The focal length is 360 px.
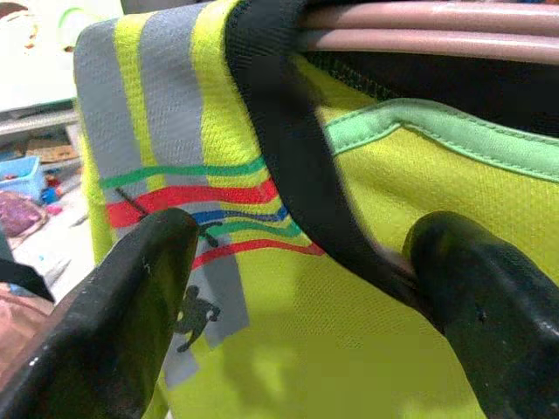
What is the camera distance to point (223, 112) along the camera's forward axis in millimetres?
94

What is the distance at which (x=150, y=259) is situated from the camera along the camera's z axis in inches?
2.74

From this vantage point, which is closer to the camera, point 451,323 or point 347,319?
point 451,323

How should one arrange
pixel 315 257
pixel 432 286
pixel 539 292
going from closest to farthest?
pixel 539 292
pixel 432 286
pixel 315 257

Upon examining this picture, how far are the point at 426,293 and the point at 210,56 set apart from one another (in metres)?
0.081

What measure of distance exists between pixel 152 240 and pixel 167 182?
0.044m

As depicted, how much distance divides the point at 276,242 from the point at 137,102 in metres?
0.060

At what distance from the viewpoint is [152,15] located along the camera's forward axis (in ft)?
0.314

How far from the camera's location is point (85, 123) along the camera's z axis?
113 millimetres

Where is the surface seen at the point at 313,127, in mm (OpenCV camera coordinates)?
(8, -20, 89)

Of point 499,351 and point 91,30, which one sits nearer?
point 499,351

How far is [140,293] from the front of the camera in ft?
0.207

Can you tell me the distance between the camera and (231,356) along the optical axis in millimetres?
151

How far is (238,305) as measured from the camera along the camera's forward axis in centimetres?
13.9

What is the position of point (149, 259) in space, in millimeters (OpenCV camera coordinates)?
(-26, 10, 69)

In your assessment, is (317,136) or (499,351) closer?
(499,351)

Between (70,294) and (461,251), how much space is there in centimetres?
7.7

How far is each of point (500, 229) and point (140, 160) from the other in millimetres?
108

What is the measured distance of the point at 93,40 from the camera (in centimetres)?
10.0

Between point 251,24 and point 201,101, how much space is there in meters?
0.025

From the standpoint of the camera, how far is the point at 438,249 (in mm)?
86

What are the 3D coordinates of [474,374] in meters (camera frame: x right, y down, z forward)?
(0.039, 0.034, 0.071)

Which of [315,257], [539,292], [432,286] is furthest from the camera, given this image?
[315,257]
